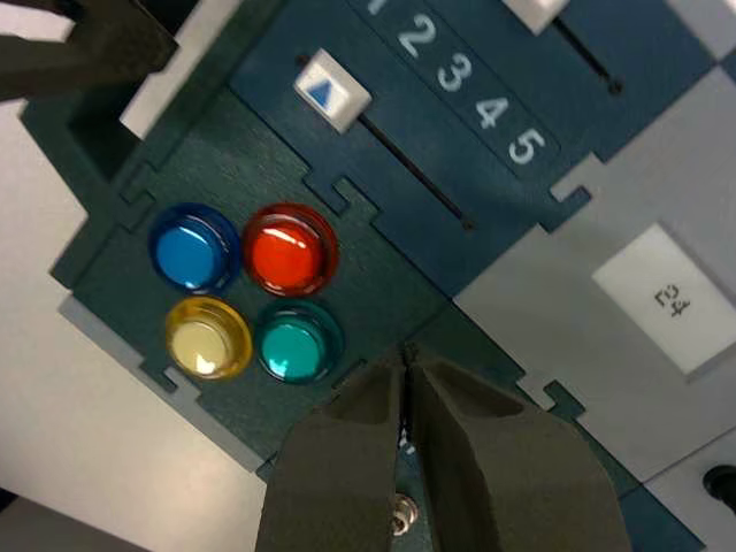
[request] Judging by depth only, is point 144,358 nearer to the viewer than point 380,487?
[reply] no
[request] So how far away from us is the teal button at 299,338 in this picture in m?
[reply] approx. 0.175 meters
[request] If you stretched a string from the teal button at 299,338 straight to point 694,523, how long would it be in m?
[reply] approx. 0.166 meters
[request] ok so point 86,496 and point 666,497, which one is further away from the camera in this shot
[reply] point 86,496
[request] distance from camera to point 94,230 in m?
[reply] approx. 0.178 meters
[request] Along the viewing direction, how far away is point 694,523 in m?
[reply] approx. 0.183 meters
